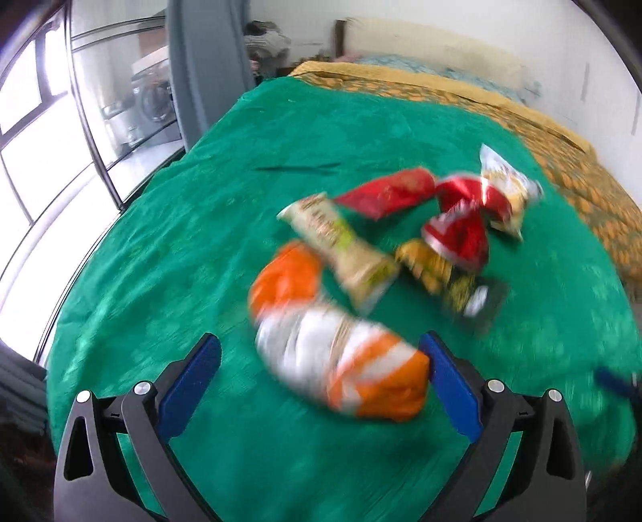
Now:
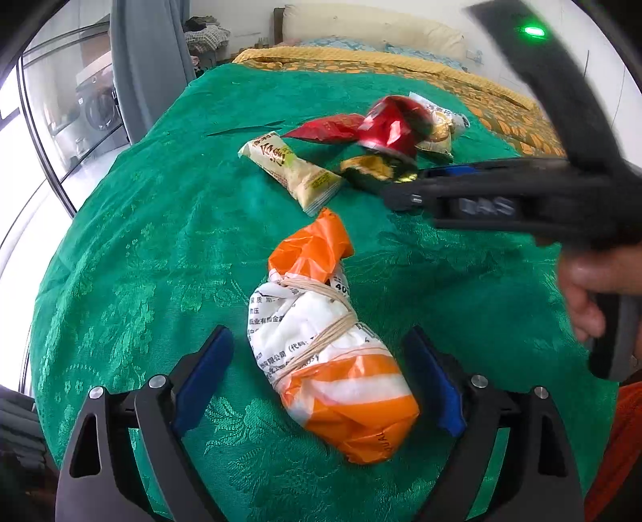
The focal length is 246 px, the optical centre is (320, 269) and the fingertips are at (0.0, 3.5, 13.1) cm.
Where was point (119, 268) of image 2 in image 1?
[139, 332]
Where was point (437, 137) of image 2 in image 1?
[510, 213]
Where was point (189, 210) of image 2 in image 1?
[219, 276]
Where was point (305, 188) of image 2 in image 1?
[359, 285]
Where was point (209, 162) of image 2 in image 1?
[249, 210]
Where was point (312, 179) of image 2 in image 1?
[369, 275]
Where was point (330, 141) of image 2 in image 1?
[388, 213]
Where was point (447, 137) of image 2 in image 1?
[520, 213]
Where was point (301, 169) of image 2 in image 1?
[356, 258]
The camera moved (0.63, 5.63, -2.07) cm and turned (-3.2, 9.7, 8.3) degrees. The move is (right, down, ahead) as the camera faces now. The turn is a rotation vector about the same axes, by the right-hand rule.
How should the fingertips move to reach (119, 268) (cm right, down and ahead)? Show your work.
Same point in image 1: (139, 332)
Lens distortion: too large to triangulate
Depth by eye: about 13.5 cm
Right of the camera: about -14.6 cm
Down from the camera: about 0.0 cm
Offset = (right, down, depth) - fingertips = (-14.6, 0.0, 13.5) - (0.0, 3.5, 13.1) = (-14.6, -3.5, 0.4) cm
Between the fingers? no
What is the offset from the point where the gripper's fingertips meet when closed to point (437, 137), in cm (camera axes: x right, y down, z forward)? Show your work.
Same point in image 1: (510, 213)
Lens distortion: too large to triangulate
Depth by eye: about 21.9 cm
Right of the camera: about 12.8 cm
Down from the camera: about -14.5 cm
Offset = (right, down, depth) - fingertips = (12.8, -14.5, 21.9) - (0.0, 3.5, 13.1) = (12.8, -18.0, 8.8) cm
Between the fingers? no
